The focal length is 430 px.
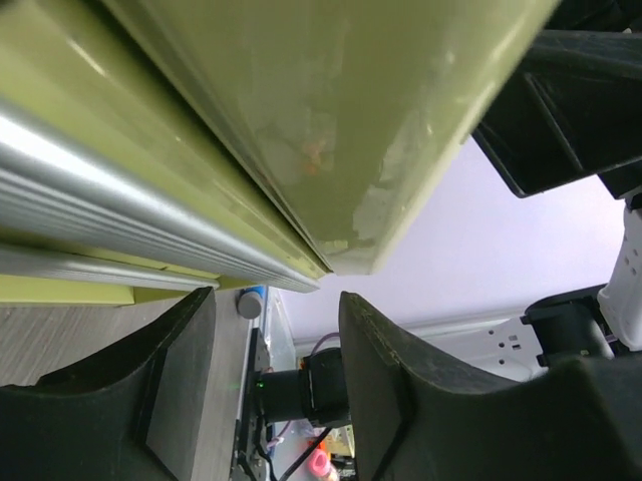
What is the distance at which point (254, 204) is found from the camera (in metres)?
0.103

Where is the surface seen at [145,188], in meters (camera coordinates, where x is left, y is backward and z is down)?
(0.027, -0.065, -0.008)

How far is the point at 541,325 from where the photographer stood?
1.607ft

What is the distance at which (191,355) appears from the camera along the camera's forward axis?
0.345ft

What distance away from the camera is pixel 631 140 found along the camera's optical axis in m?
0.161

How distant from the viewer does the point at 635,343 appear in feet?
1.431

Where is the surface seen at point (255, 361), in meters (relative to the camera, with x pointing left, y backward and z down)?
(0.089, -0.573, 0.161)

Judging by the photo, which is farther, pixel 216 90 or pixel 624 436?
pixel 216 90

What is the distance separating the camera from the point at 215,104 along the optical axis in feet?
0.210

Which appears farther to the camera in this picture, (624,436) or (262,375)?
(262,375)

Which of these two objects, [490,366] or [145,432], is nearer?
[145,432]

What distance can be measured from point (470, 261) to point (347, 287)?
9.21 inches

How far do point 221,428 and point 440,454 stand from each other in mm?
421

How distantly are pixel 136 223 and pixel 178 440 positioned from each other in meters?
0.052

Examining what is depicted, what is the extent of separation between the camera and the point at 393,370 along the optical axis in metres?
0.079

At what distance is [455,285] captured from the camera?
0.860 meters

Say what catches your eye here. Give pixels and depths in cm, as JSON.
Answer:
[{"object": "silver drawer handles", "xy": [58, 191], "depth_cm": 5.2}]

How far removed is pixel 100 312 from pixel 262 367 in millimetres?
362
